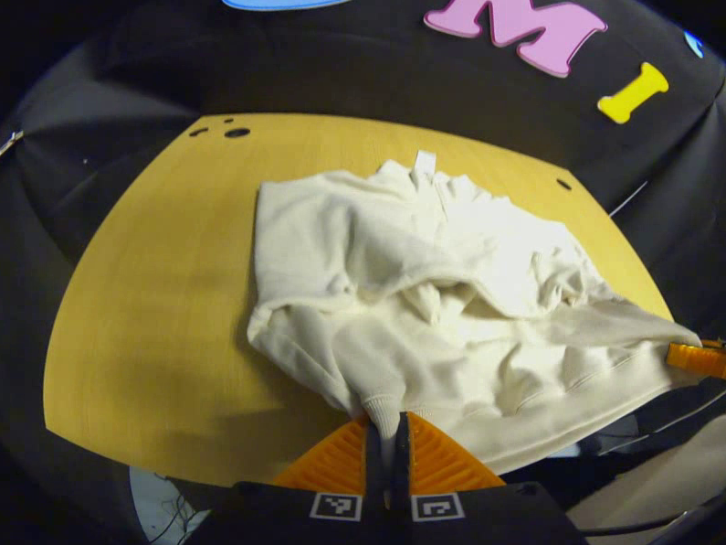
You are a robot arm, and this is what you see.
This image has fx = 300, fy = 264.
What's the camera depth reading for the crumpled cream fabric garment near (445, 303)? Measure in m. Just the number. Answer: 0.273
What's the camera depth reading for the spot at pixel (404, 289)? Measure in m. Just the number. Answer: 0.267
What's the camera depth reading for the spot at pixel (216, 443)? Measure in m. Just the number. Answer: 0.192
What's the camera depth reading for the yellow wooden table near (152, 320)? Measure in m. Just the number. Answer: 0.251
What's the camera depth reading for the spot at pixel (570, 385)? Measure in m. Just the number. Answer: 0.210
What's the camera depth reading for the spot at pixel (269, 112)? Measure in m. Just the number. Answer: 0.566
